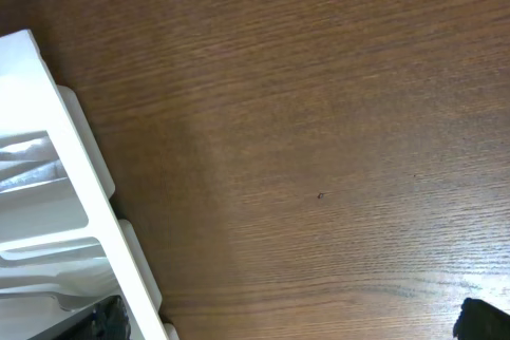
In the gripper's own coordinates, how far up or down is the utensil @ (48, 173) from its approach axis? Down 2.6 centimeters
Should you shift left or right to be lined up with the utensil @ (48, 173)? Left
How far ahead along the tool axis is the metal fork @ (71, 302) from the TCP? Approximately 15.8 centimeters
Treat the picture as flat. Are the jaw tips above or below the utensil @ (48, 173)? Below
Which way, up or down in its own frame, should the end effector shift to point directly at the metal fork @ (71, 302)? Down
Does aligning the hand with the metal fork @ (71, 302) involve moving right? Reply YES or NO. NO
